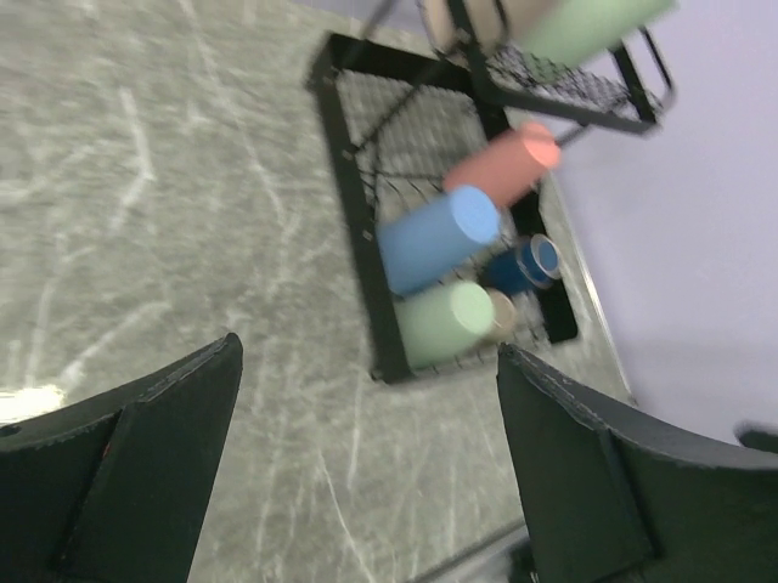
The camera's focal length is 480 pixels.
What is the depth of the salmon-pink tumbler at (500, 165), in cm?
59.0
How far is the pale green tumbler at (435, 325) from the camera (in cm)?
47.0
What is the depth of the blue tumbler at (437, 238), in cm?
48.0
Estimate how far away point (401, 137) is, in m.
0.652
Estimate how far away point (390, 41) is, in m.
0.699
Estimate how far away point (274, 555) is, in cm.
41.0
